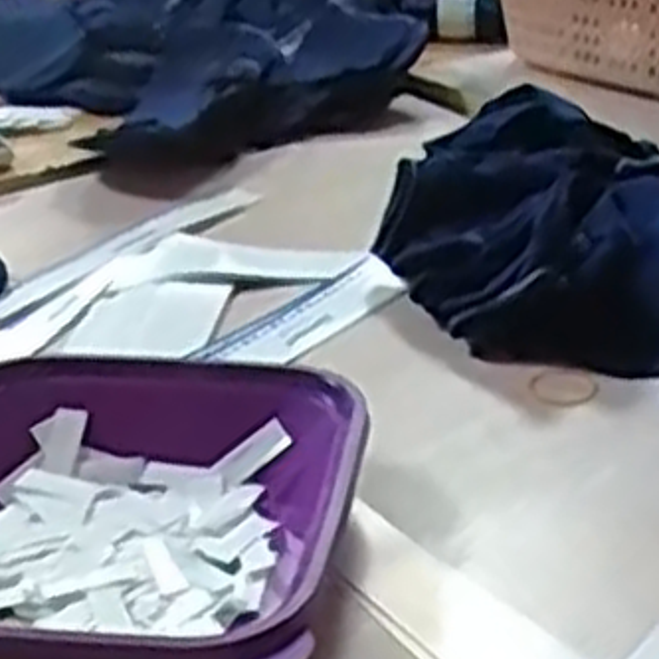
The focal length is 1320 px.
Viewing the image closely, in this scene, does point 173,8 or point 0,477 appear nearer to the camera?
point 0,477

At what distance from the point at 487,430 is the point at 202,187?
368 mm

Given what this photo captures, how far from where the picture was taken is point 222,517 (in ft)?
1.77

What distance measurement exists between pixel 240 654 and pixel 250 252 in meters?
0.40

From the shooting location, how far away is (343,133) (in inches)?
38.50

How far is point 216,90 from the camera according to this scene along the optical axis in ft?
3.10

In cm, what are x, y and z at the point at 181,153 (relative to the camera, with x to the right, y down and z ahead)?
(-10.4, -12.3, 92.6)

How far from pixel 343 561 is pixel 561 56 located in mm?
652

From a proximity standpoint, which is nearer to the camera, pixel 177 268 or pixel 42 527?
pixel 42 527

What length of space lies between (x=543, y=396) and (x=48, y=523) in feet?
0.78

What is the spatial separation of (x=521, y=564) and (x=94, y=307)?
1.034 ft

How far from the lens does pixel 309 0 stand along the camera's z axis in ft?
3.75

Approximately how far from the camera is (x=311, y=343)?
0.68 metres

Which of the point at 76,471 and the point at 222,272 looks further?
the point at 222,272

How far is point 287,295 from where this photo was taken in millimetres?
727

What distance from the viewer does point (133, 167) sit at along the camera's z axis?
0.93m

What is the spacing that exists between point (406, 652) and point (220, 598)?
74mm

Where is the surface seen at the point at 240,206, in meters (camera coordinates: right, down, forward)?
(-0.058, -0.080, 0.862)

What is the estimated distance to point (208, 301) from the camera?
2.364 feet

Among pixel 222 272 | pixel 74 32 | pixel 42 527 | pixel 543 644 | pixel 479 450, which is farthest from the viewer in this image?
pixel 74 32

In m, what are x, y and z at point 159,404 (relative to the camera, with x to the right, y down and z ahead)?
(-0.074, 0.033, 0.576)

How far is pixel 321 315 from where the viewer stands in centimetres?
70.6

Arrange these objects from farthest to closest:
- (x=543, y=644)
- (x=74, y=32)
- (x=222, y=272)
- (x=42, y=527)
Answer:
(x=74, y=32) → (x=222, y=272) → (x=42, y=527) → (x=543, y=644)
